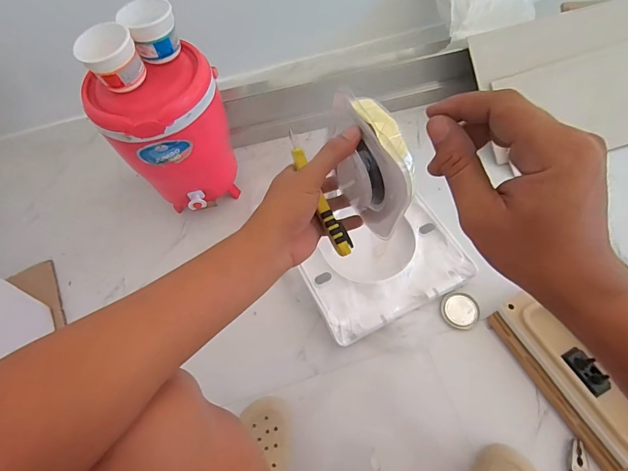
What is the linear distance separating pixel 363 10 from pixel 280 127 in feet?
1.607

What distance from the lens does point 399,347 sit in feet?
2.438

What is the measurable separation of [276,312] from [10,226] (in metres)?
0.727

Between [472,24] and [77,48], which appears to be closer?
[77,48]

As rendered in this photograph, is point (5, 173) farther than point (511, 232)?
Yes

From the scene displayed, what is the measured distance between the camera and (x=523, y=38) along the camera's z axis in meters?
0.921

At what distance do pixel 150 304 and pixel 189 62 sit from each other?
55.4 cm

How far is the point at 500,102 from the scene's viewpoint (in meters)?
0.202

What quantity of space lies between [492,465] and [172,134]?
0.770 m

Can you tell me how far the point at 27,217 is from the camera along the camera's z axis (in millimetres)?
960

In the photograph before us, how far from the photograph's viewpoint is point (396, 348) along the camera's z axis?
74.4 centimetres

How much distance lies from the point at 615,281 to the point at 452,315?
0.586 metres

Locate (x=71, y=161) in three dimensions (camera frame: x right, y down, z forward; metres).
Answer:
(-0.683, -0.208, 1.050)

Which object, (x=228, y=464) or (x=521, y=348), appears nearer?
(x=228, y=464)

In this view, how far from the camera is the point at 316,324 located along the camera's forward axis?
0.792 metres

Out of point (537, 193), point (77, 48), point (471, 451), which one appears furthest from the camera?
point (471, 451)

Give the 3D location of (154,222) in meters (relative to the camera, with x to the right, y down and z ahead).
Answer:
(-0.409, -0.033, 0.955)

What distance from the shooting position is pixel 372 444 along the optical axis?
1.095m

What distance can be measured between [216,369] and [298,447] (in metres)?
0.605

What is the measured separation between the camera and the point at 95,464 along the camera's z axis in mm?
251

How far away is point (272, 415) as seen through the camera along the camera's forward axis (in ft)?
2.149

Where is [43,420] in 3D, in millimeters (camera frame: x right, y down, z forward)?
(-163, 111, 224)

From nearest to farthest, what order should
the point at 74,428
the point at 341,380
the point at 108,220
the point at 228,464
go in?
the point at 74,428 < the point at 228,464 < the point at 108,220 < the point at 341,380
